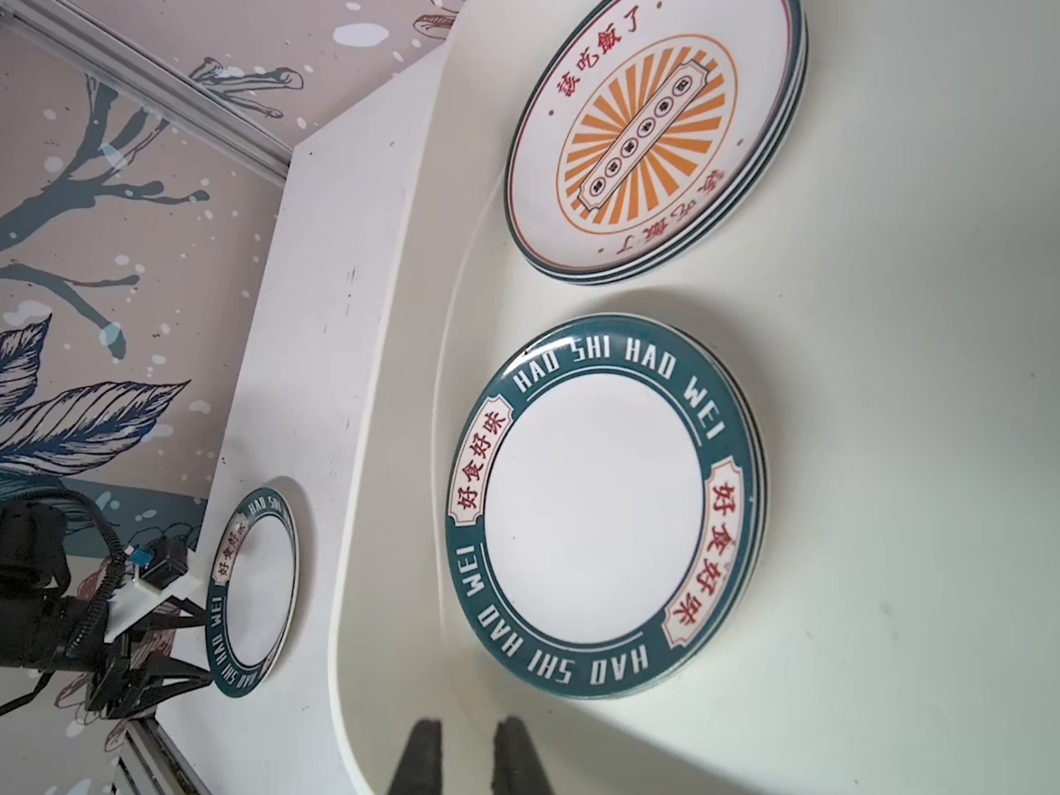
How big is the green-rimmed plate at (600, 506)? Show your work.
True size ≈ 17.6 cm
Opposite edges: (531, 683), (676, 330)
Size in pixels = √((676 − 531)² + (683 − 330)²) = 382 px
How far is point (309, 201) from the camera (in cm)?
69.1
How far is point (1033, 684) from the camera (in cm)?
17.7
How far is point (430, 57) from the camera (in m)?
0.564
